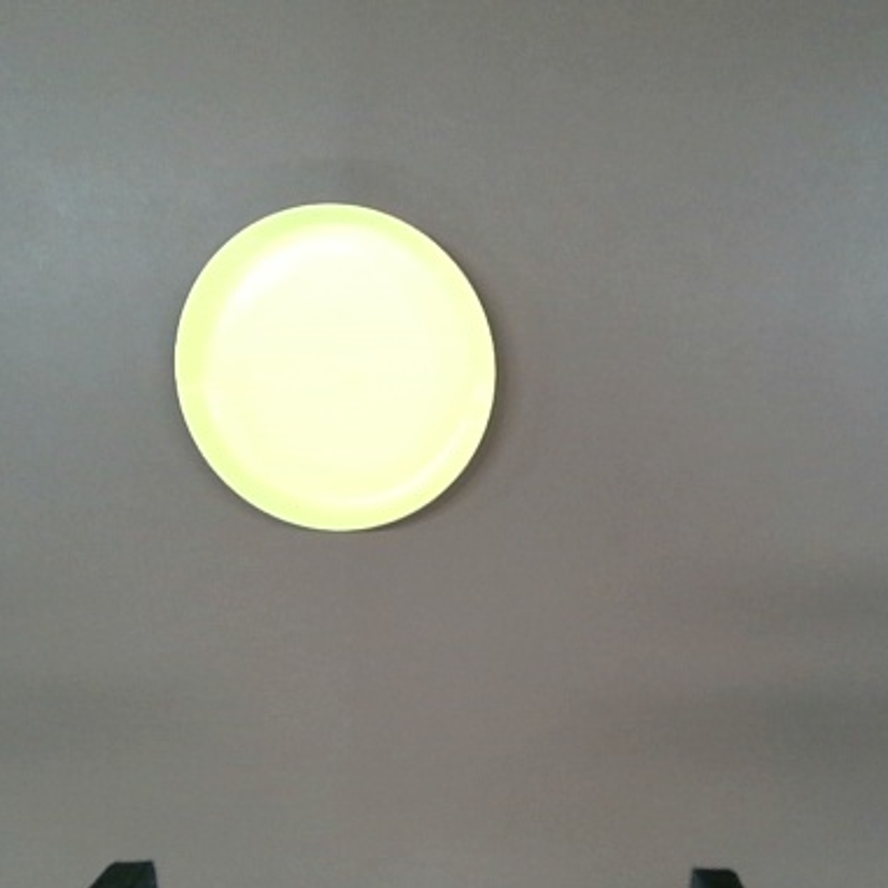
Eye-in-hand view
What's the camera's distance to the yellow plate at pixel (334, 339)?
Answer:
52.7cm
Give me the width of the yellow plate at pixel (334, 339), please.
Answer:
18.4cm
